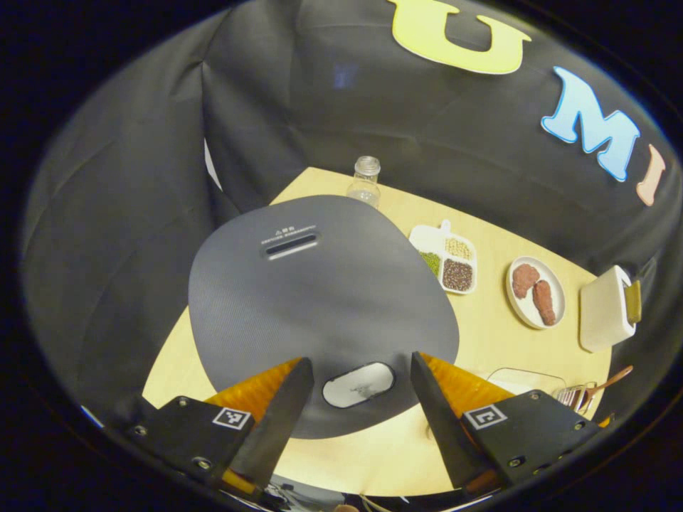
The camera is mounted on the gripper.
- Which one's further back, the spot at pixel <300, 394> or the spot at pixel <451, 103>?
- The spot at pixel <451, 103>.
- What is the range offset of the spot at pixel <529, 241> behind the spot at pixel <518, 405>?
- Around 51.4 cm.
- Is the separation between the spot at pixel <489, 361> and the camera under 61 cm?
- Yep.
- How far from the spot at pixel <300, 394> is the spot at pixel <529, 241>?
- Around 80.7 cm.
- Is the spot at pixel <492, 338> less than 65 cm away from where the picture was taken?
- Yep.
